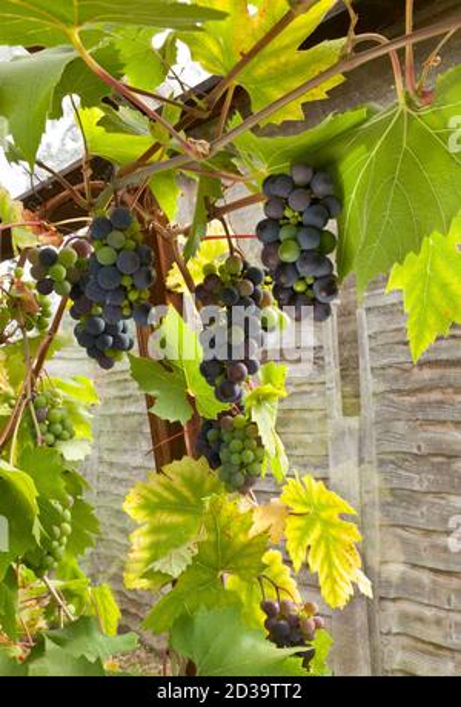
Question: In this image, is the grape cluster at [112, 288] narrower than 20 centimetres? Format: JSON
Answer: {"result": true}

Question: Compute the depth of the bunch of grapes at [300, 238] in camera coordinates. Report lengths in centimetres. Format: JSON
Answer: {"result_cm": 89.2}

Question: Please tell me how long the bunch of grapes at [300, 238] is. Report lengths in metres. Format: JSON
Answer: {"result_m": 0.122}

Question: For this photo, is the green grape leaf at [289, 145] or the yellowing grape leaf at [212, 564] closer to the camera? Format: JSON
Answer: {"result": "green grape leaf"}

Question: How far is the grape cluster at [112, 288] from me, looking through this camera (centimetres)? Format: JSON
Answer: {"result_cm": 104.3}

